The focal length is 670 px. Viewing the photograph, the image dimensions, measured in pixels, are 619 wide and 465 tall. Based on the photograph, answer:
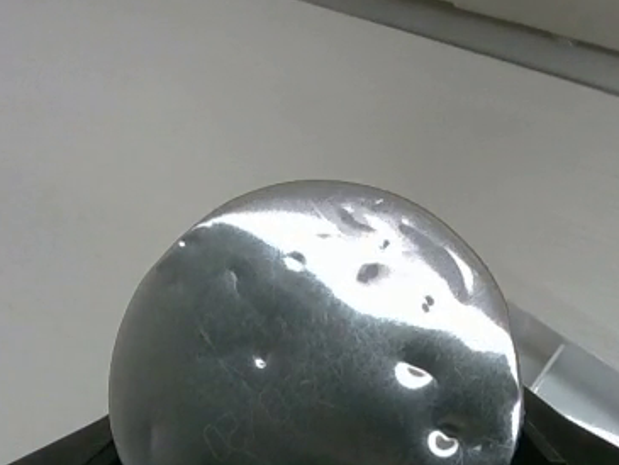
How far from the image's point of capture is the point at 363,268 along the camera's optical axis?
9.0 centimetres

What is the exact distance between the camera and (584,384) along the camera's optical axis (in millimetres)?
233

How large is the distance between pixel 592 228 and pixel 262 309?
20.8 centimetres

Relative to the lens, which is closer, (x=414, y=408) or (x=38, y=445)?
(x=414, y=408)

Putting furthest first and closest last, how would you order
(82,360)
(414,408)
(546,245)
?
1. (82,360)
2. (546,245)
3. (414,408)

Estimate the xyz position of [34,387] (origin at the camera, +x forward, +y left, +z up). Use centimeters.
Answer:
(28.4, 11.4, -6.5)

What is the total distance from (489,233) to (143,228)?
0.487ft

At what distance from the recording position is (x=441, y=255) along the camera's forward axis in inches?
3.59

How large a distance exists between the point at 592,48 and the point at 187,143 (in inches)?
7.33

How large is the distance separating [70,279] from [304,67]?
0.14 metres

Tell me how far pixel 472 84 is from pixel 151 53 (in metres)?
0.15

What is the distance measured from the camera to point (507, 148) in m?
0.28

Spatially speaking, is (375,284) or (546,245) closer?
(375,284)

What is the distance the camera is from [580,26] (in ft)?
0.95

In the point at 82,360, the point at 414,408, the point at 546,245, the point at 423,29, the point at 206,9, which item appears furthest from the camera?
the point at 206,9

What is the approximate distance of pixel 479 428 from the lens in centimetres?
8.4

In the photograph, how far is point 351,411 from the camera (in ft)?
0.28

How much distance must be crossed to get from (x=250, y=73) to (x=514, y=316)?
0.16m

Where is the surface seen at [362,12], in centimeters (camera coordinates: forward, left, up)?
(32.3, -2.5, 10.2)

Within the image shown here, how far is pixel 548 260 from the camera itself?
0.26 meters

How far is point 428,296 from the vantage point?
0.290ft

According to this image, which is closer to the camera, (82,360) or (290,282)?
(290,282)

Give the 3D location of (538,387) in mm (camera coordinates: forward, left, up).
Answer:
(236, -84, -57)
